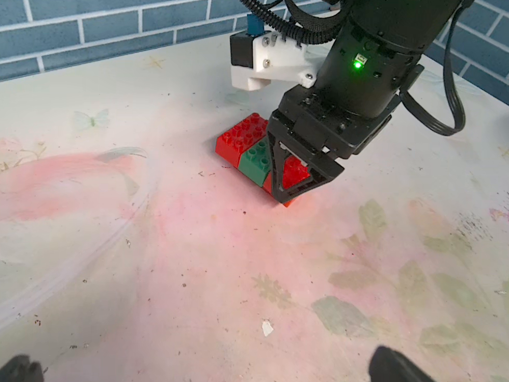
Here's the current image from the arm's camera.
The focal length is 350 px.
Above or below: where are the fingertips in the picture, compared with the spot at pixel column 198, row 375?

In the picture, the fingertips are above the spot at pixel column 198, row 375.

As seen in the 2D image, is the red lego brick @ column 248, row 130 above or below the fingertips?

The red lego brick @ column 248, row 130 appears above the fingertips in the 2D image.

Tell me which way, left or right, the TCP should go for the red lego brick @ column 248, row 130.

It's right for the red lego brick @ column 248, row 130.

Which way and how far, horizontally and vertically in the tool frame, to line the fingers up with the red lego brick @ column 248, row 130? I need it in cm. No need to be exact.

Go 5 centimeters to the right and 5 centimeters down.

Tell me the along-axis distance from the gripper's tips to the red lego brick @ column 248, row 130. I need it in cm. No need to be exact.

Approx. 28 centimeters.

